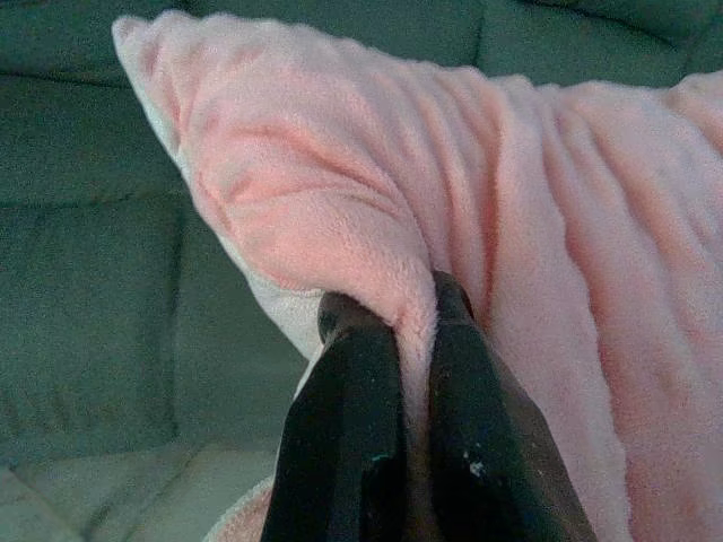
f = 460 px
Need depth of the spot at (390, 108) from the camera.
118 millimetres.

Less than 140 millimetres from the camera: is that where the spot at (322, 202) is? (yes/no)
Yes.

How far from the spot at (208, 112) is the spot at (652, 395)?
128 millimetres.

For this image, determine the depth of the spot at (208, 112).
123 millimetres.

What's the z-distance of the spot at (50, 169) from the camera?
520 millimetres.

Which is further off, the spot at (376, 375) or the spot at (174, 224)?
The spot at (174, 224).

